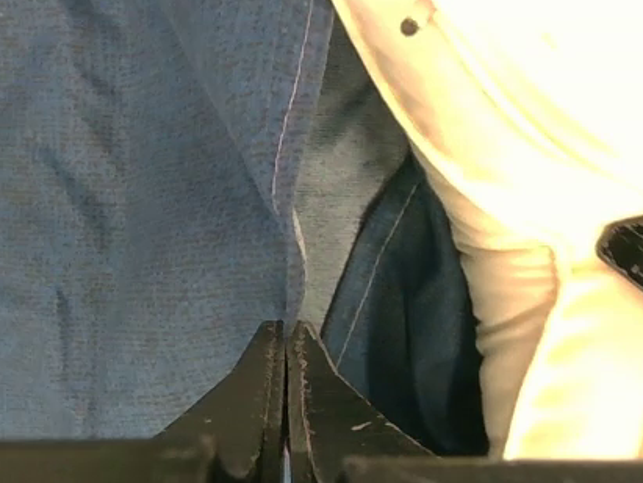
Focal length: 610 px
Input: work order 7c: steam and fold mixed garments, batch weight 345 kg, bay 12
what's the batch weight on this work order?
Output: 345 kg
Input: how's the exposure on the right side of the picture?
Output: it's very bright there, with the pale area looking washed out.
Input: At what distance from the camera does the spot at 11,164 appear?
Output: approximately 214 mm
Input: Between the surface at 116,164 and the spot at 11,164, how far is it?
Output: approximately 38 mm
Input: What's the camera depth reading for the surface at 158,147?
Output: approximately 217 mm
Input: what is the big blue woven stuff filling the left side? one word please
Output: fabric
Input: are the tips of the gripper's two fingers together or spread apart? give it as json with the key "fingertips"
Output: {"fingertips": "together"}
Input: If you measured from the camera, would the surface at 183,310 or the surface at 604,24 be closer?
Output: the surface at 604,24
